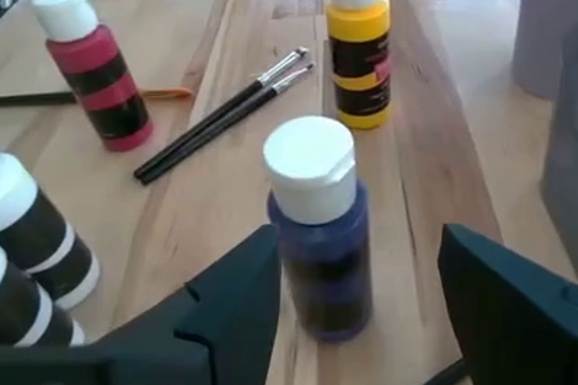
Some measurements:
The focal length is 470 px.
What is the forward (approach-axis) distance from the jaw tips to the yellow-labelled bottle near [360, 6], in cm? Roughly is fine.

15

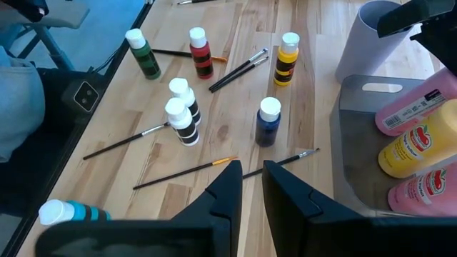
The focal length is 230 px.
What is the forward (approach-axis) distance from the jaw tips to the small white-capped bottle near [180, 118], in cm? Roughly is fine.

21

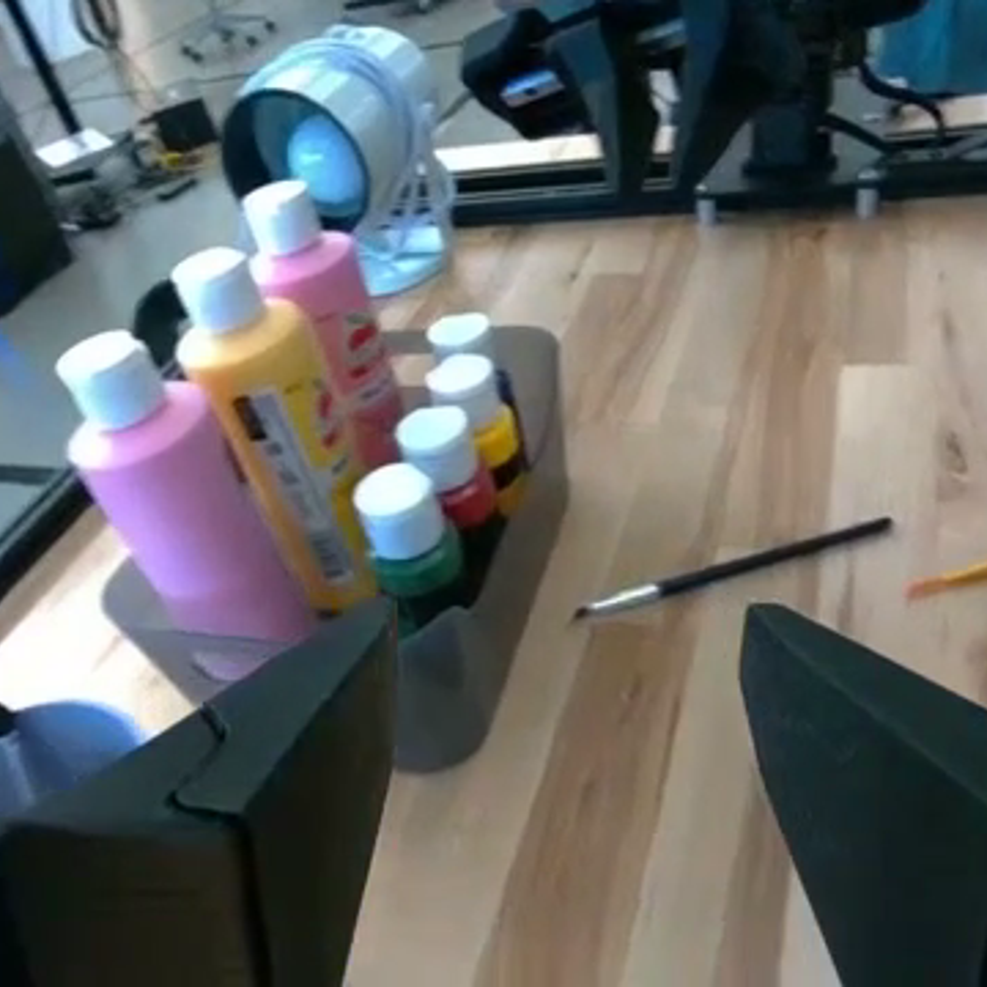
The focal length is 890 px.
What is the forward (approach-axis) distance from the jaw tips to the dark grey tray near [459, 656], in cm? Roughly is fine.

17

